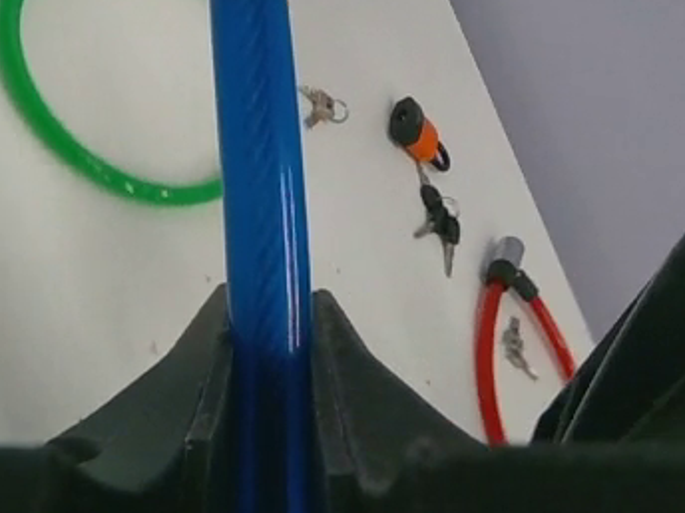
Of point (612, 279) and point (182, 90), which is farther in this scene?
point (612, 279)

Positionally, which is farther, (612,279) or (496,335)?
(612,279)

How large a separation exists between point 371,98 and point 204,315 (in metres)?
0.56

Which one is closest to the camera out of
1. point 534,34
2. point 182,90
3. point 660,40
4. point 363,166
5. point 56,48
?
point 56,48

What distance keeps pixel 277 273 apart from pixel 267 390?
0.02 meters

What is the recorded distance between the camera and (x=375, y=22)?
2.359 feet

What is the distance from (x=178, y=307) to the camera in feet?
1.38

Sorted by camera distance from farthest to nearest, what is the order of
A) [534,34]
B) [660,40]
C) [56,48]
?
[534,34]
[660,40]
[56,48]

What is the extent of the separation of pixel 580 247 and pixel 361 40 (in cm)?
35.6

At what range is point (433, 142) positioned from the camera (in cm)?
67.5

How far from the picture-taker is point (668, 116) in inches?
31.76

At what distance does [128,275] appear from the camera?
402 mm

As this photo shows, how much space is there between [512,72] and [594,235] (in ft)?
0.69

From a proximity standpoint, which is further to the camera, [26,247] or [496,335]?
[496,335]

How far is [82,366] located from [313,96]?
30.5cm

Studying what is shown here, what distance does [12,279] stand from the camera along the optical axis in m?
0.35

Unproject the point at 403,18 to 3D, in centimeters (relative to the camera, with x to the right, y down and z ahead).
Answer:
(6.0, -23.9, 76.8)

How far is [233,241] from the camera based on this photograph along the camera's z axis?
4.39 inches

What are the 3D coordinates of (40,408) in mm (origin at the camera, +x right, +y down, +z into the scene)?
(-134, 68, 339)

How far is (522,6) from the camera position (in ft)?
2.92

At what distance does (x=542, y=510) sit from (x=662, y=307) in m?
0.18

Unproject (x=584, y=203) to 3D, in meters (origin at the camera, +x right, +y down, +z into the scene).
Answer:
(0.264, -0.059, 0.865)

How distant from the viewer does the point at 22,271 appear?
1.169ft
